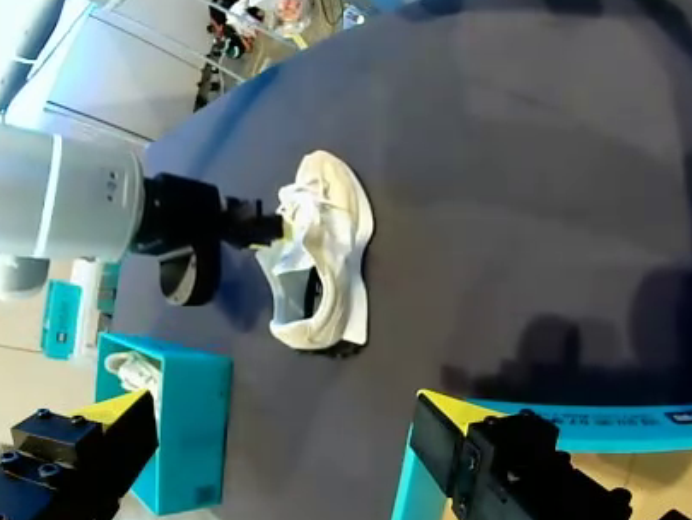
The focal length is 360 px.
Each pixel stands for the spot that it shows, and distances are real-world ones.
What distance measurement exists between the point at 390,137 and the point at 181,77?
2532mm

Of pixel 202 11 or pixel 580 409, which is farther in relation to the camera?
pixel 202 11

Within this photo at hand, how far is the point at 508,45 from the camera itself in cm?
41.7

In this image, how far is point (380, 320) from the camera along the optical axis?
46.4 centimetres

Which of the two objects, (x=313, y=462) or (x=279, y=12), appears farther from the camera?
(x=279, y=12)

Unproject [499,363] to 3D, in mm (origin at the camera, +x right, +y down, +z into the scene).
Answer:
(174, 112, 365)

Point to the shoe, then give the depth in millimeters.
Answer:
[315,260], 415 millimeters

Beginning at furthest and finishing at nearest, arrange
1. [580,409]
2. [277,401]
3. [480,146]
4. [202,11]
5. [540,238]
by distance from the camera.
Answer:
[202,11]
[277,401]
[480,146]
[540,238]
[580,409]

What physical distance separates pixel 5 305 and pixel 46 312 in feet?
1.959

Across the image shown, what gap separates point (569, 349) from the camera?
0.322 m

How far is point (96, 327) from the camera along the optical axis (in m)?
1.733

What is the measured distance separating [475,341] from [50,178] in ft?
1.406

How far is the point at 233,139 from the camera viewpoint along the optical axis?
2.498ft

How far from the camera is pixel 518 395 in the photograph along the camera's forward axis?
34.3 centimetres

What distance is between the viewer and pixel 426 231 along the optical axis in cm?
45.3

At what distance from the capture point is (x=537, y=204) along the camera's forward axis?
375 mm

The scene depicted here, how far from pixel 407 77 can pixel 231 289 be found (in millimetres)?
485

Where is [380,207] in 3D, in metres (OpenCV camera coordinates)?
(0.048, -0.072, 0.500)
